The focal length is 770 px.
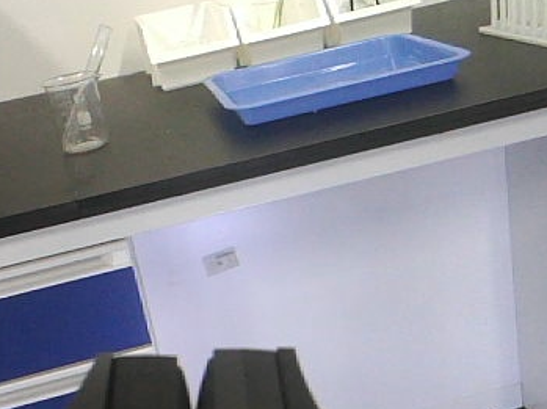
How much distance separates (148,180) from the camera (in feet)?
2.83

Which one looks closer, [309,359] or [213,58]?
[213,58]

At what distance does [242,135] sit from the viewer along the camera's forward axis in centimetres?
96.5

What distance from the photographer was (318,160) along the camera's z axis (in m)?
0.90

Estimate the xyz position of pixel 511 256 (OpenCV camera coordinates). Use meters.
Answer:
(0.421, 0.093, 1.424)

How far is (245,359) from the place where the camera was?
108 mm

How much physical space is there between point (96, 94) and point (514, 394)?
999 millimetres

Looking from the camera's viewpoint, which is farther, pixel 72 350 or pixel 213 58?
pixel 213 58

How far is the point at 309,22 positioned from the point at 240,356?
1.24m

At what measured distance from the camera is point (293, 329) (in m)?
1.38

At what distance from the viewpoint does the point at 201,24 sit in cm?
147.3

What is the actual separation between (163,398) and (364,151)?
32.21 inches

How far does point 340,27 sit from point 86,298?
26.66 inches

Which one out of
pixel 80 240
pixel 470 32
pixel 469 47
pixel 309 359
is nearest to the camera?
pixel 80 240

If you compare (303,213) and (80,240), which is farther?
(303,213)

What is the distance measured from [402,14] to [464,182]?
307 millimetres

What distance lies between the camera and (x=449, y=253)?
4.590 ft

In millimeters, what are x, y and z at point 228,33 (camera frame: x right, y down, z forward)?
(-77, -288, 1297)

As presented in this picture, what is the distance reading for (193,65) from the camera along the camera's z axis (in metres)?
1.29

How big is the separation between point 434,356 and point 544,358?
183mm

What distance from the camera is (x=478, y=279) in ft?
4.69

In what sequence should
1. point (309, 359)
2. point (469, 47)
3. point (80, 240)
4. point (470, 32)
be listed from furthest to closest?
point (309, 359) → point (470, 32) → point (469, 47) → point (80, 240)

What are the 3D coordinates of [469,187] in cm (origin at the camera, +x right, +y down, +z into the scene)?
(33.5, -2.9, 137.0)
